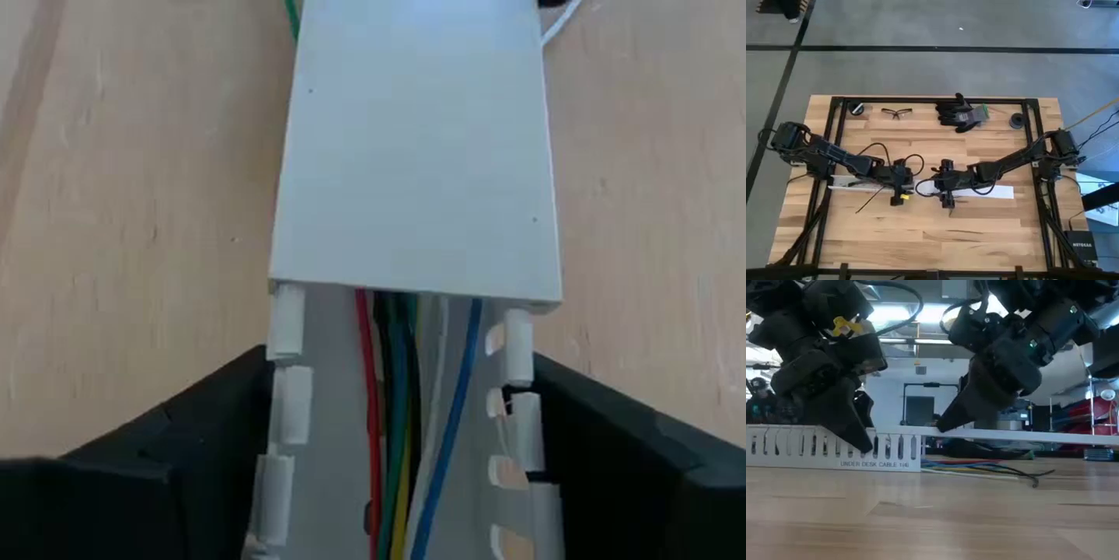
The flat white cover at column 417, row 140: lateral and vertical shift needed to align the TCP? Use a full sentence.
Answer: Relative to where the gripper currently aims, the flat white cover at column 417, row 140 lies 0.004 meters to the right and 0.048 meters up.
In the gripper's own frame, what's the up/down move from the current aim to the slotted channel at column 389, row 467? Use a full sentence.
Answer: Viewed through the wrist-mounted camera, the slotted channel at column 389, row 467 is displaced vertically from the gripper's boresight by 0.018 meters down.
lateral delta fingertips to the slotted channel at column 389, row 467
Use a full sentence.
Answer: The lateral shift required before the jaws line up with the slotted channel at column 389, row 467 is 0.001 meters to the left.
